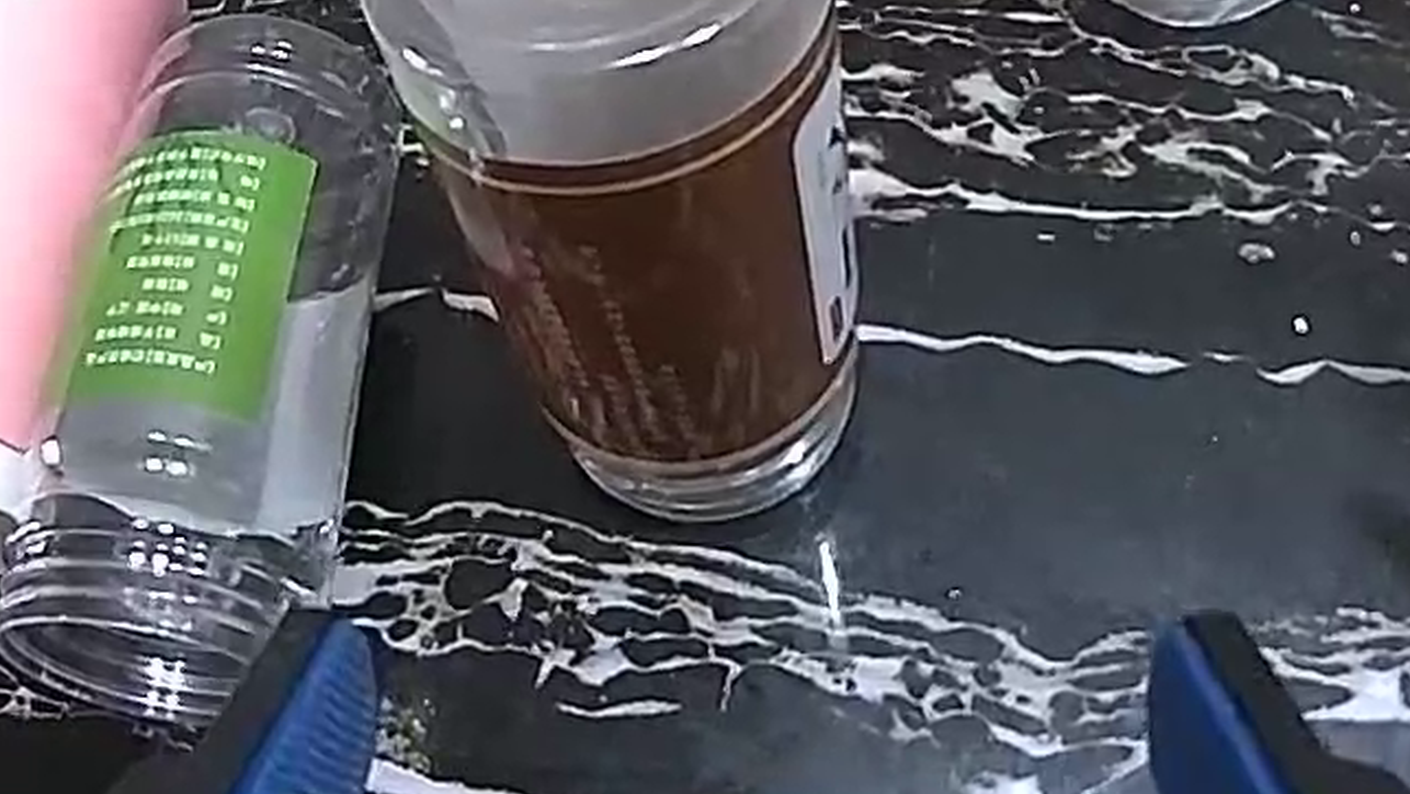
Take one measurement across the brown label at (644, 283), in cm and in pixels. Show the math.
Physical size: about 5.4 cm
Opposite edges: (504, 327), (847, 221)
Apparent size = sqrt((847 - 504)^2 + (327 - 221)^2) = 359 px
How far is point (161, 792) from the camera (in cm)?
8.7
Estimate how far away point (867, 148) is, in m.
0.294
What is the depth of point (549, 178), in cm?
16.2
